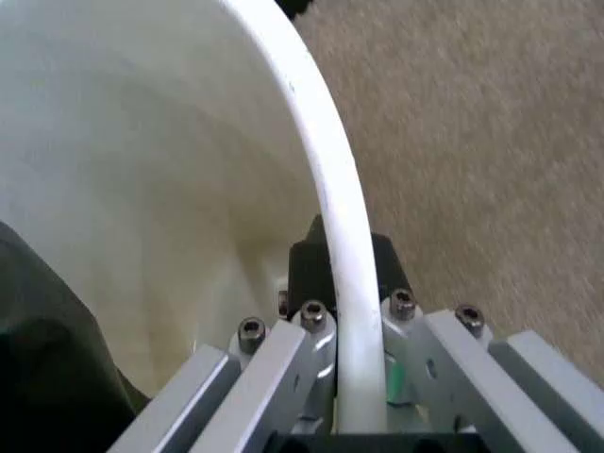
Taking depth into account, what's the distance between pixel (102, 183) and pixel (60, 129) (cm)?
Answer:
3
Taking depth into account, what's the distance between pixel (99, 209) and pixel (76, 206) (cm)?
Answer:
1
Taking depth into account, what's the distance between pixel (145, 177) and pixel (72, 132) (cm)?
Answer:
4
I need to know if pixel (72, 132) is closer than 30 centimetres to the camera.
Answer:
yes
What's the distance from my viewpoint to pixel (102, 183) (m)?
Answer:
0.18
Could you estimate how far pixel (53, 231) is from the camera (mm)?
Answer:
175
